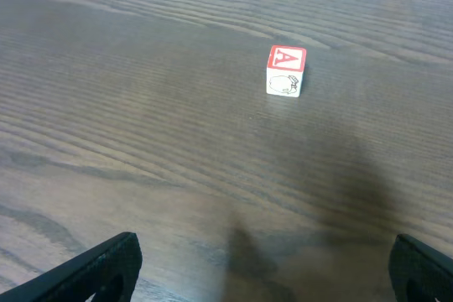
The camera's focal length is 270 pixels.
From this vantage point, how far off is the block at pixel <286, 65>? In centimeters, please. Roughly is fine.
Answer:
22cm
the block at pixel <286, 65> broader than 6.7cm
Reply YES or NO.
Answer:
NO
